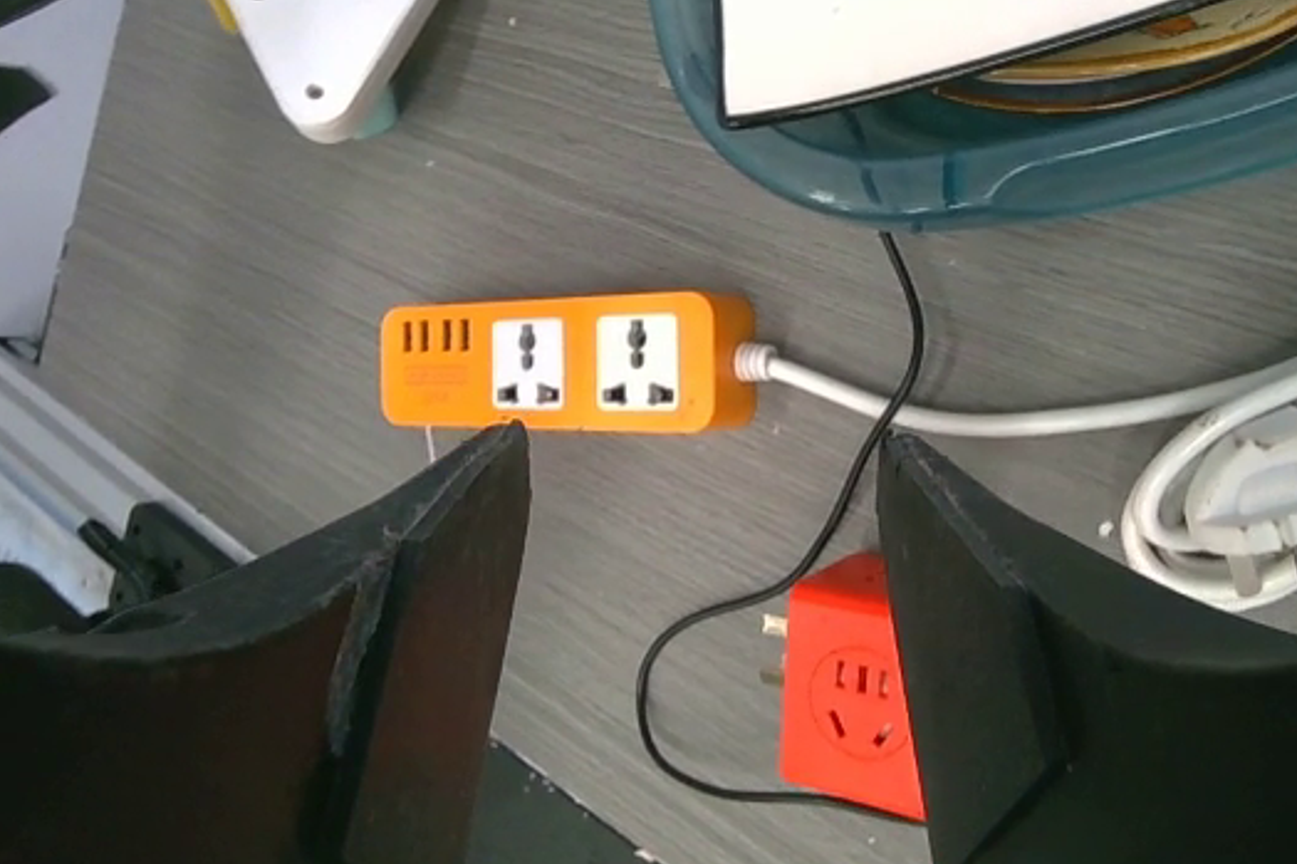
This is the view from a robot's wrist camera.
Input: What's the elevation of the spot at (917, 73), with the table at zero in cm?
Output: About 8.5 cm
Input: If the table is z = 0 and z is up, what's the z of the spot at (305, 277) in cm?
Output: About 0.0 cm
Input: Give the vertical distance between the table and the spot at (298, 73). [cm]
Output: About 7.3 cm
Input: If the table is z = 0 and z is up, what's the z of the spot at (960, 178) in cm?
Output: About 8.4 cm
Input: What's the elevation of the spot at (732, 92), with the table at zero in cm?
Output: About 9.0 cm
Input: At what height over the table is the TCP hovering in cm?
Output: About 18.8 cm
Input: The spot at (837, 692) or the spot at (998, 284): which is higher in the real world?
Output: The spot at (837, 692)
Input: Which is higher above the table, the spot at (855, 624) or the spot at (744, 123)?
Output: The spot at (744, 123)
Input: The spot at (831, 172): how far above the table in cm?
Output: About 8.4 cm
